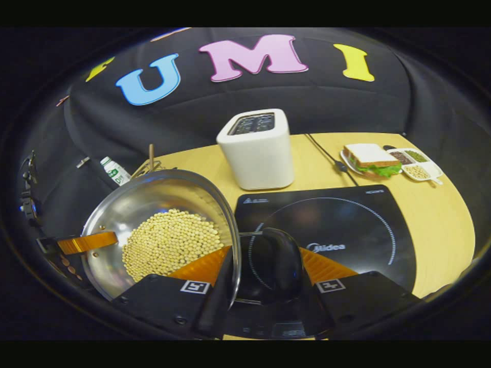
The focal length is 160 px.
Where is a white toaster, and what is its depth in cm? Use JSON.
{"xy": [257, 148], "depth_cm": 23.8}
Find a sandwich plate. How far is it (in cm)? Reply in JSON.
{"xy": [370, 161], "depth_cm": 26.5}
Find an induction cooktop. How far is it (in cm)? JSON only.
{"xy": [341, 225], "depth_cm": 18.6}
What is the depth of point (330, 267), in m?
0.09
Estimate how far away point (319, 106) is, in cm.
51.3
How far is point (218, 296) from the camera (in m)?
0.06
